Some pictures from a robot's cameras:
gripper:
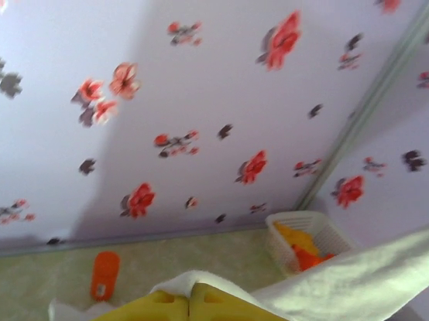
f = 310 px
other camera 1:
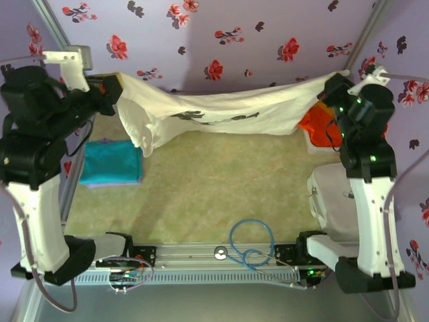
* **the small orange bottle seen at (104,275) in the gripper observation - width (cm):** 5
